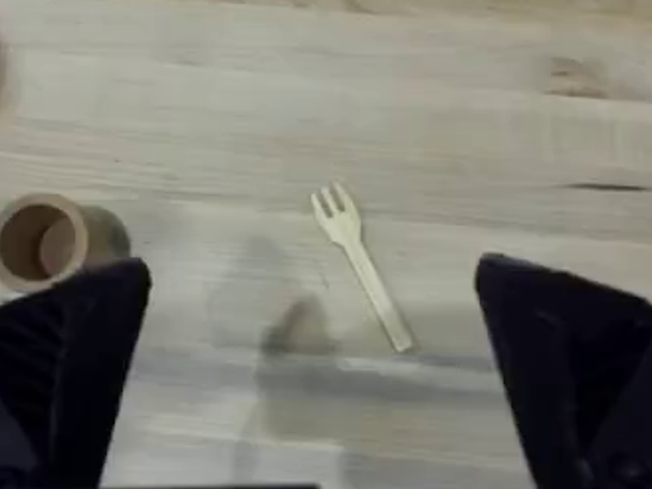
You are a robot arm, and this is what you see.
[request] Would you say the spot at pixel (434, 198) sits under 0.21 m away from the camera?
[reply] No
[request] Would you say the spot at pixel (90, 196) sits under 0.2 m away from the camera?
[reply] No
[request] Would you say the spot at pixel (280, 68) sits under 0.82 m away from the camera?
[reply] Yes
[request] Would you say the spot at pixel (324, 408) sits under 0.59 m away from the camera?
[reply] Yes
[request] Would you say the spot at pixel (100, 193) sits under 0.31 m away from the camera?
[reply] No
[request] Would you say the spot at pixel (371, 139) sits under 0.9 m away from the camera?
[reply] Yes
